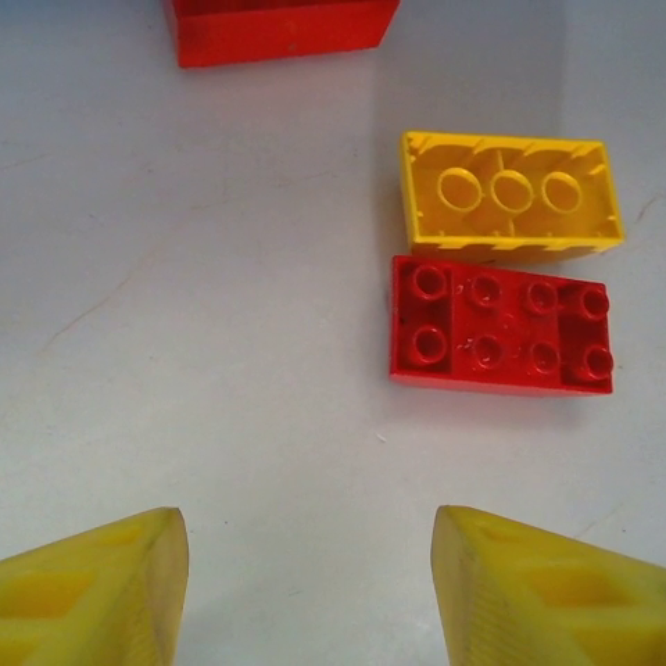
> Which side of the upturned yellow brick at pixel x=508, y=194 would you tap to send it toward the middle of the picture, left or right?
right
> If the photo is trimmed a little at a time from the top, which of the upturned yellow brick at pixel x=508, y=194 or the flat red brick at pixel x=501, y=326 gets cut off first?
the upturned yellow brick
